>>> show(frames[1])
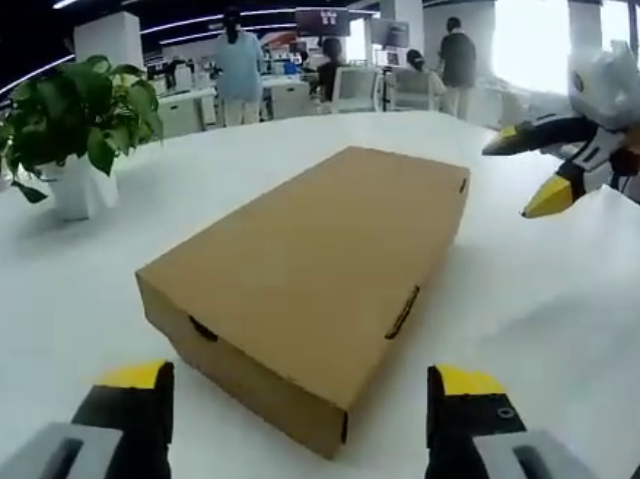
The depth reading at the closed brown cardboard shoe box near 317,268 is eighteen centimetres.
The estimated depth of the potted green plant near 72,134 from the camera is thirty-four centimetres.
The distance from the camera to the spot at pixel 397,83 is two hundred ninety-one centimetres.
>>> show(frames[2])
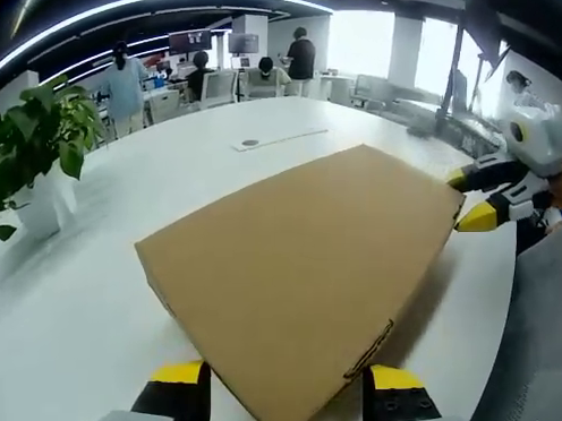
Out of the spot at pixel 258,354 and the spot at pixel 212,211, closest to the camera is the spot at pixel 258,354.
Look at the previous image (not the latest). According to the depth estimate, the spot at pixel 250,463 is fifteen centimetres from the camera.
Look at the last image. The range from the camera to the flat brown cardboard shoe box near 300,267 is thirteen centimetres.
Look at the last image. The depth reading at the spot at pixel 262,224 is sixteen centimetres.
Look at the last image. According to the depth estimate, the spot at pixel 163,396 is six centimetres from the camera.
